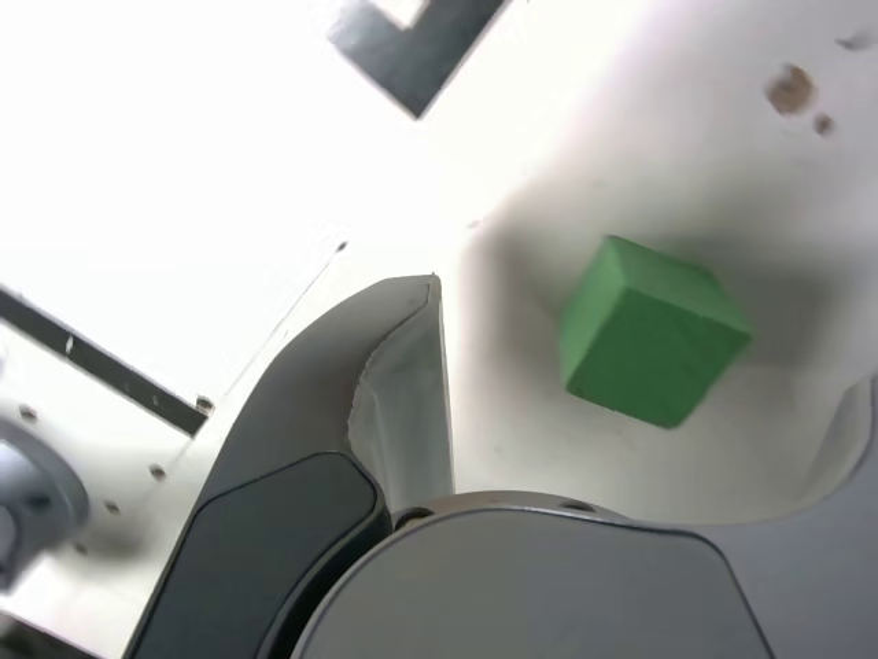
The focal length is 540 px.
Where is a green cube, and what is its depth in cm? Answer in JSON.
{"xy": [653, 330], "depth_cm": 15.1}
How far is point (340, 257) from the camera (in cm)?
19.8
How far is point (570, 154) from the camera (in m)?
0.17
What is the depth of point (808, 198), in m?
0.16
